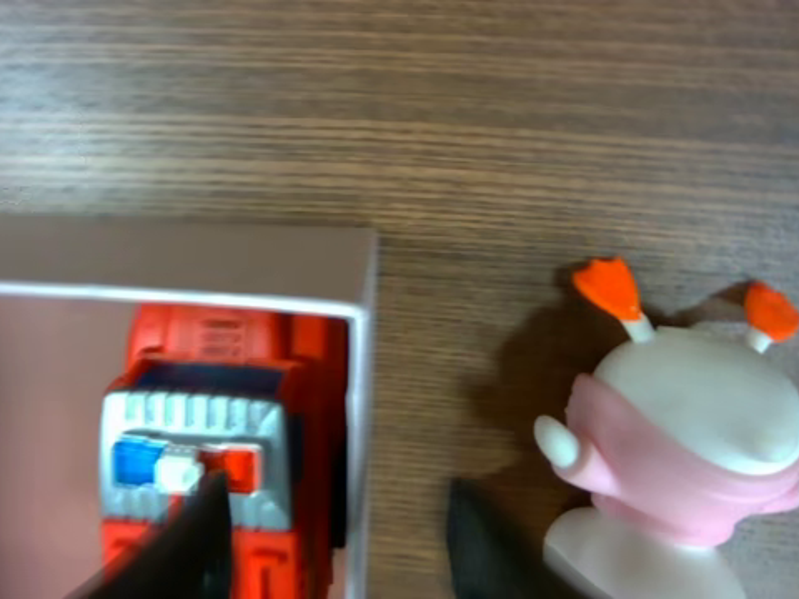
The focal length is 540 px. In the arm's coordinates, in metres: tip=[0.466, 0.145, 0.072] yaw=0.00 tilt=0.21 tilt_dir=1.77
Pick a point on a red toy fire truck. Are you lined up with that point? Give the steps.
Red toy fire truck: at (223, 401)
Spot straight below the gripper: (361, 351)
Error right in the picture: about -0.025 m
Error up in the picture: about 0.012 m (measured in the arm's xy plane; from this camera angle, the point appears below the landing spot)
Picture right, in the arm's axes = (cos(yaw), sin(yaw)) = (cos(0.00), sin(0.00)) = (1.000, 0.000)
Picture up, in the arm's axes = (-sin(yaw), cos(yaw)) = (0.000, 1.000)
Move = error right * picture right + error up * picture up = -0.025 * (1.000, 0.000) + 0.012 * (0.000, 1.000) = (-0.025, 0.012) m
Goal = tip + move = (0.466, 0.145) + (-0.025, 0.012) = (0.441, 0.157) m
Distance to move = sqrt((-0.025)^2 + 0.012^2) = 0.028 m
Lined up (within 0.02 m)? 0.028 >= 0.02, so no
